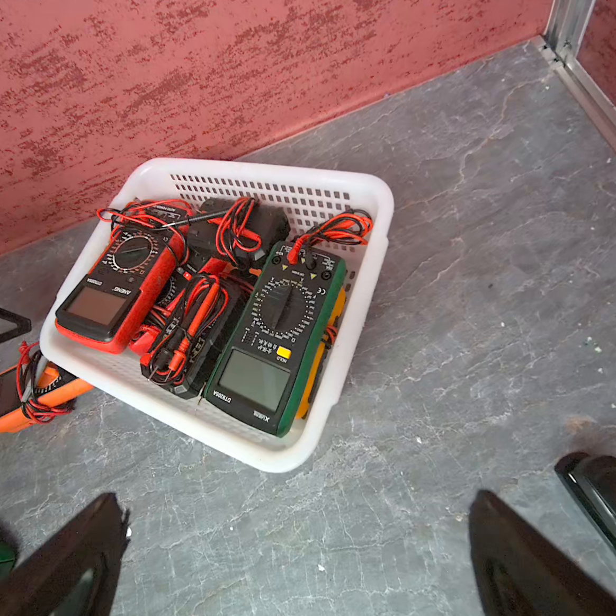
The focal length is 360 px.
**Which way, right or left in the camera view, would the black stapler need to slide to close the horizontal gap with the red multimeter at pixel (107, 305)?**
left

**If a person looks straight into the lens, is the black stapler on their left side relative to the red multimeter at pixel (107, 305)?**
yes

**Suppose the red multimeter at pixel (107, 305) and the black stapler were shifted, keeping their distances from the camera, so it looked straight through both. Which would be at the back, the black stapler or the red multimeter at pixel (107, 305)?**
the red multimeter

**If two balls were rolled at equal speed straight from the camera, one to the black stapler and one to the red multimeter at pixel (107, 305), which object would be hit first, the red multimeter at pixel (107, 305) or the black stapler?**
the black stapler

